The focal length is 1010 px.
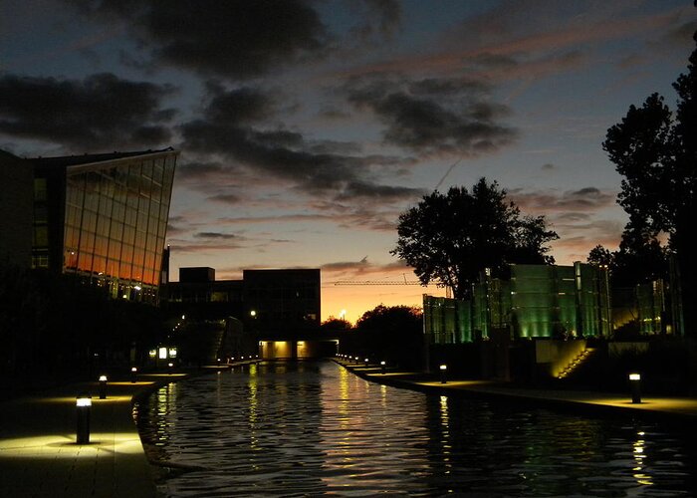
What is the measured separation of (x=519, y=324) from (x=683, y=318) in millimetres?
7337

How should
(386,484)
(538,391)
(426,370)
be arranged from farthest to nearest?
(426,370) → (538,391) → (386,484)

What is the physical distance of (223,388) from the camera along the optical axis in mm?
43625

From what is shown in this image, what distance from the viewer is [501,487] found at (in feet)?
41.3

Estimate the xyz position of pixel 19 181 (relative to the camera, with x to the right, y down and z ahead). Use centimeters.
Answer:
(-2286, -467, 7025)

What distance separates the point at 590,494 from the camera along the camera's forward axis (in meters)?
11.9

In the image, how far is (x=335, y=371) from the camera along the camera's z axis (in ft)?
247

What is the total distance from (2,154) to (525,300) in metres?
39.4

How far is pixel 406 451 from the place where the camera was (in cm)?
1700

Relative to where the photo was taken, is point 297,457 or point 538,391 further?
point 538,391

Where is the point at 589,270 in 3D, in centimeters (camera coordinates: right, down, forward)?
(1141, 101, 4781)

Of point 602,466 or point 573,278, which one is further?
point 573,278

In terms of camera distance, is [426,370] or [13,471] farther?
[426,370]

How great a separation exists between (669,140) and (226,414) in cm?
4519

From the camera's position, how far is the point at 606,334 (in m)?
48.5

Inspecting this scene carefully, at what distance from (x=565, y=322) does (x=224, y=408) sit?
72.9ft

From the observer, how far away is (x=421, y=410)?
90.9 ft

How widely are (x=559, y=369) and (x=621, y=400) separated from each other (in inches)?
595

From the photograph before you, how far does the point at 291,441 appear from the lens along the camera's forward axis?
19.1 meters

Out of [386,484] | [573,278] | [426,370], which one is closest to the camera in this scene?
[386,484]

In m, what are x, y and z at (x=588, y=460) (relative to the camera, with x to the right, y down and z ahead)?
(3.65, 3.21, 15.37)

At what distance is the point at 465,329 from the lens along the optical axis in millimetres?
64688

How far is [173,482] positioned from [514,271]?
34904mm
